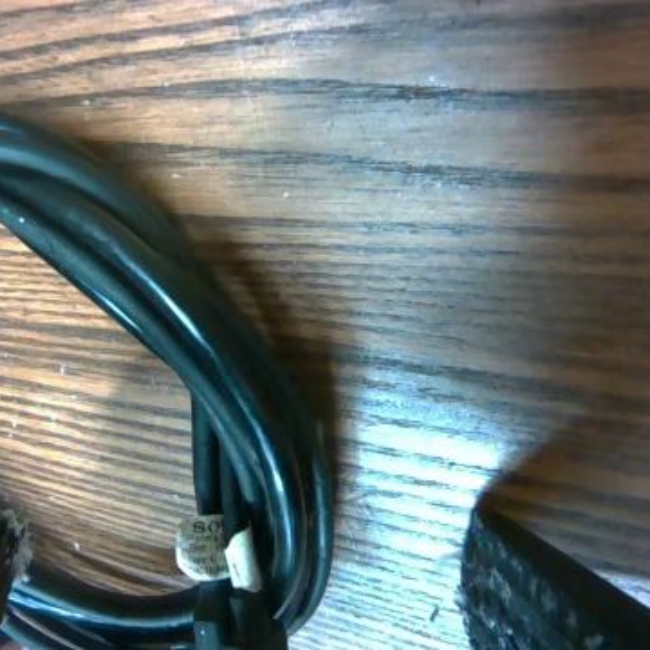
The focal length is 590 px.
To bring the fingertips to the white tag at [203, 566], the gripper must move 1 cm left, 1 cm down and 0 cm forward.
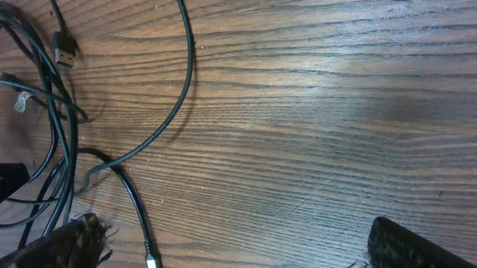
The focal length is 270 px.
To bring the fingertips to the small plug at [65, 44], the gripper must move 14 cm left, 5 cm up and 15 cm forward.
